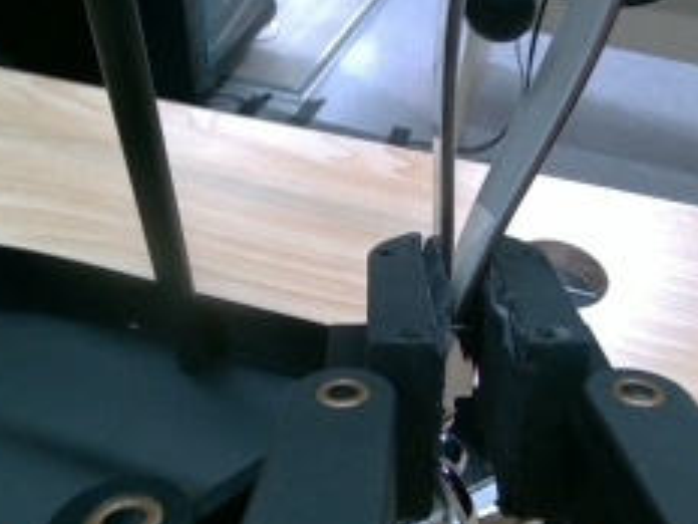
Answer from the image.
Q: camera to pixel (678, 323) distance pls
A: 29.6 cm.
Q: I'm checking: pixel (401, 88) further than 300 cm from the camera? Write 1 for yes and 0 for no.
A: 0
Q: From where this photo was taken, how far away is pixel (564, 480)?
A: 8.0 cm.
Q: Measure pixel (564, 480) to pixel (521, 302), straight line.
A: 2.3 cm.
